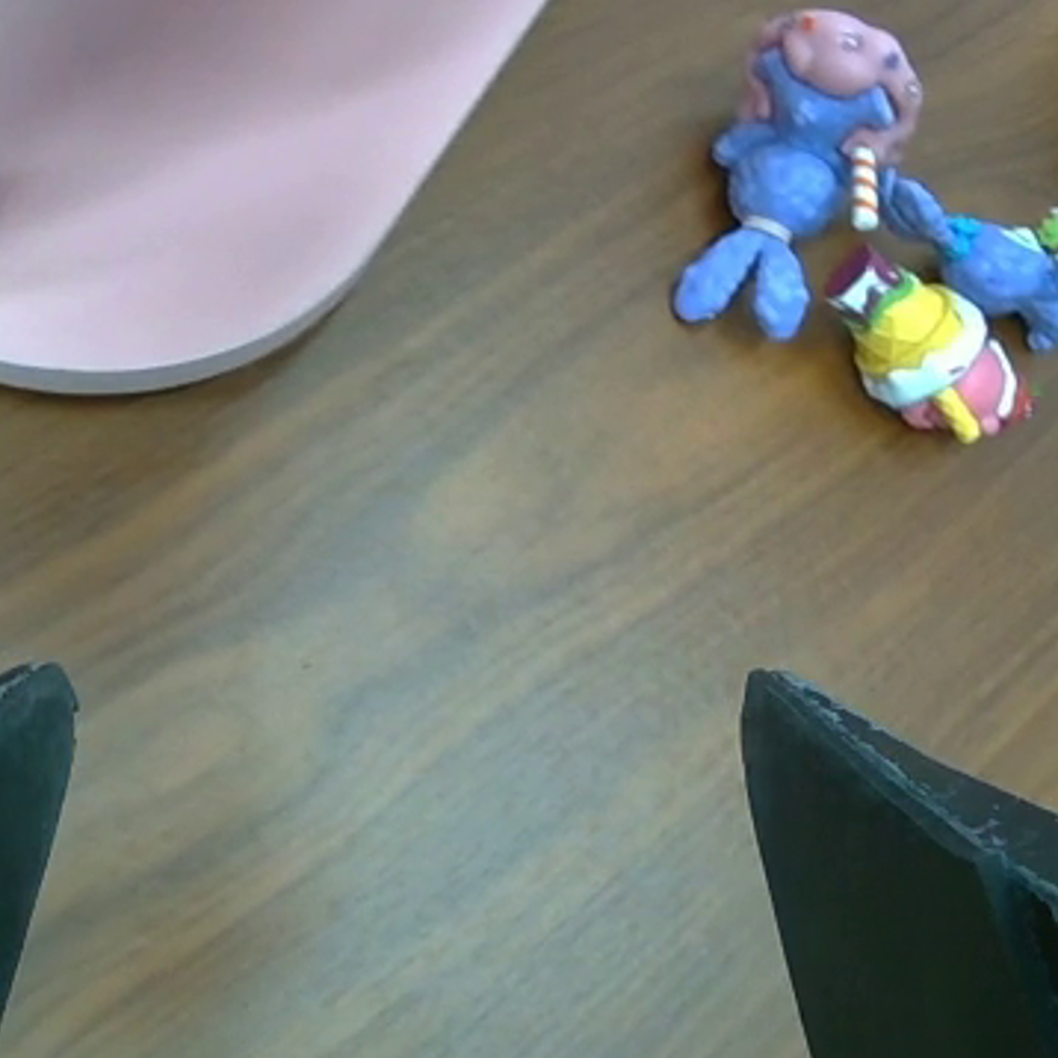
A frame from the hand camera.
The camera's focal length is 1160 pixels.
How wide must the gripper open to fit around the strawberry-capped toy at (932,359), in centimetres? Roughly is fine. Answer: About 4 cm, judging by the image.
From the image, estimate how long the strawberry-capped toy at (932,359) really is. Use centimetres. Roughly is fine. Answer: 7 cm, roughly.
Give the depth of the strawberry-capped toy at (932,359) relative to the camera. Use centimetres. Roughly is fine. Answer: It's roughly 34 cm from the lens.
